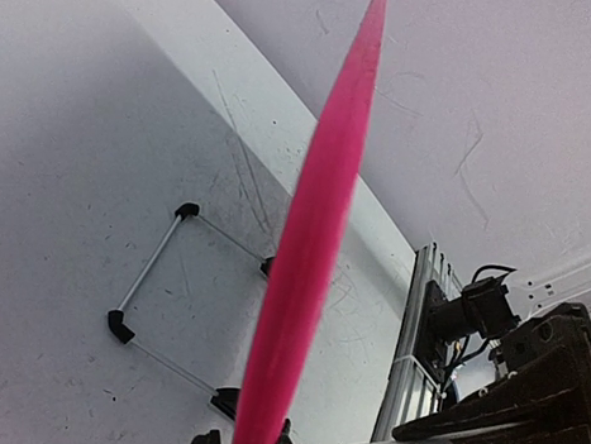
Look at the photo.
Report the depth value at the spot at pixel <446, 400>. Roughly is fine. About 585 mm
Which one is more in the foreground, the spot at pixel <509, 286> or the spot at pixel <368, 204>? The spot at pixel <509, 286>
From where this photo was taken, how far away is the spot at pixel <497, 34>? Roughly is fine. About 600 mm
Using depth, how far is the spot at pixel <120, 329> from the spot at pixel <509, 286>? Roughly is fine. About 509 mm
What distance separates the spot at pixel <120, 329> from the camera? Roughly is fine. About 286 mm
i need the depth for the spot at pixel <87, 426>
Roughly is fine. About 233 mm
